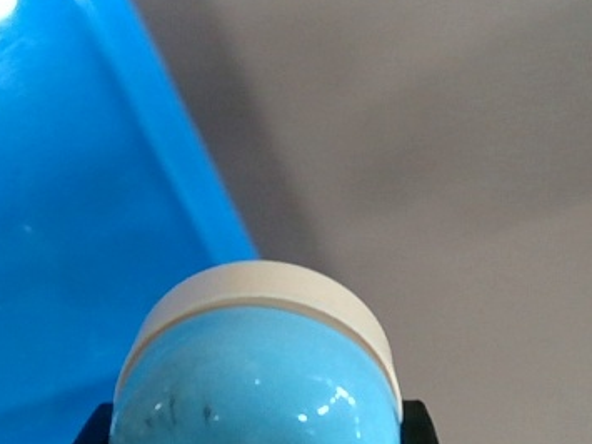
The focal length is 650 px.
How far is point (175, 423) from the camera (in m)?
0.116
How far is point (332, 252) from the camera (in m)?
0.263
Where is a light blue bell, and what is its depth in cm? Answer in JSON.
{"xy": [257, 443], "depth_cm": 11.3}
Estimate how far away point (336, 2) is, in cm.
22.3
